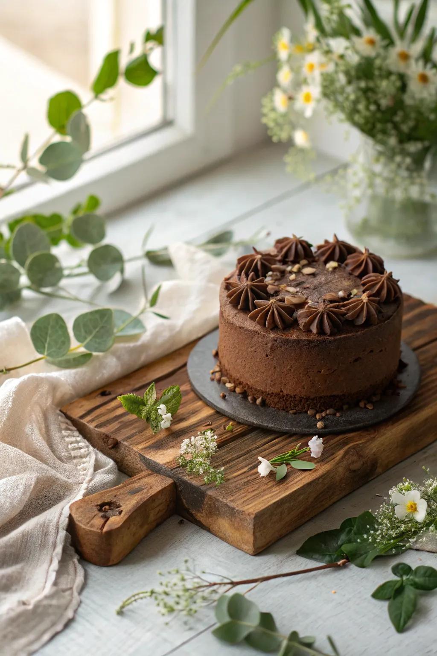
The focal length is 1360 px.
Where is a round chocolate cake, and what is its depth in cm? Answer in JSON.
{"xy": [310, 325], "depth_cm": 113.0}
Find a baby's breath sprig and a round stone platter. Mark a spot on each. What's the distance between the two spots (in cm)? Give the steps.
Baby's breath sprig: pixel (201, 456), depth ≈ 112.4 cm
Round stone platter: pixel (285, 418), depth ≈ 116.1 cm
Offset across the image ≈ 7.7 cm
Depth offset = 116.1 − 112.4 = 3.7 cm
Straight-line distance = √(offset across the image² + depth offset²) = √(7.7² + 3.7²) = 8.5 cm
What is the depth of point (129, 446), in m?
1.151
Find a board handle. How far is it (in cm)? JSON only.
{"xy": [120, 517], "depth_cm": 108.0}
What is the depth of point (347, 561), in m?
1.084
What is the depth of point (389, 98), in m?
1.371
